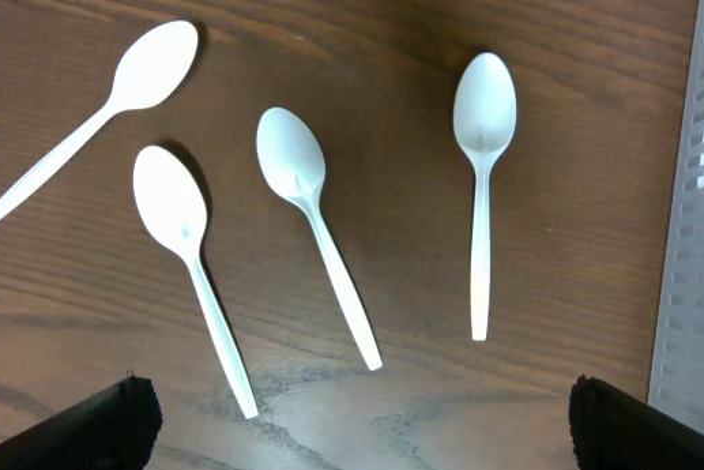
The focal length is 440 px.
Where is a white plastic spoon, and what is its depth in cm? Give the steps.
Pixel: (484, 117)
Opposite edges: (484, 53), (484, 339)
Span in the image = 339 - 53 = 286 px
True span ≈ 17.0 cm
Distance = focal length × true span / span in the image = 440 × 17.0 / 286 = 26.2 cm
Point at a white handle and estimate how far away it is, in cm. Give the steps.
Pixel: (217, 326)
Opposite edges: (191, 261), (253, 415)
Span in the image = √((253 - 191)² + (415 - 261)²) = 166 px
True span ≈ 9.9 cm
Distance = focal length × true span / span in the image = 440 × 9.9 / 166 = 26.2 cm
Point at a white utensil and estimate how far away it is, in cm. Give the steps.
Pixel: (160, 55)
Opposite edges: (3, 217), (193, 27)
Span in the image = √((193 - 3)² + (217 - 27)²) = 269 px
True span ≈ 16.3 cm
Distance = focal length × true span / span in the image = 440 × 16.3 / 269 = 26.7 cm
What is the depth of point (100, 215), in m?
0.267
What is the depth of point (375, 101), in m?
0.272
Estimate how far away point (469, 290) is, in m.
0.268
